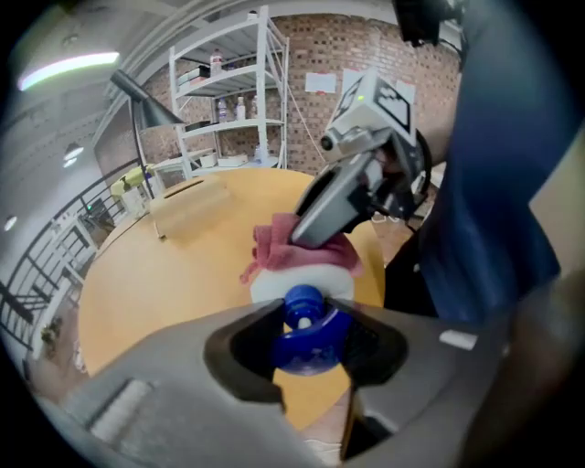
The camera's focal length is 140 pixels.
<question>Please report how much more distance separates the camera from pixel x=363, y=226 than from the red cloth at x=292, y=252.</question>
<answer>224 millimeters</answer>
<question>For pixel x=225, y=173 and pixel x=186, y=239, how much farther from the camera is the first?</question>
<answer>373 millimeters</answer>
<question>distance pixel x=225, y=173 and the red cloth at x=292, y=252</question>
<answer>752 millimeters</answer>
<question>depth from camera for pixel x=223, y=188</question>
<answer>385 millimeters</answer>
<question>Can you tell how far pixel x=180, y=316 is from the camera?</question>
<answer>159 millimeters</answer>
<question>What's the distance to pixel x=393, y=228 from the camera position?</question>
<answer>1483 millimeters</answer>
<question>How far are pixel x=372, y=252 and pixel x=223, y=188 from each other?</question>
<answer>441 millimeters</answer>
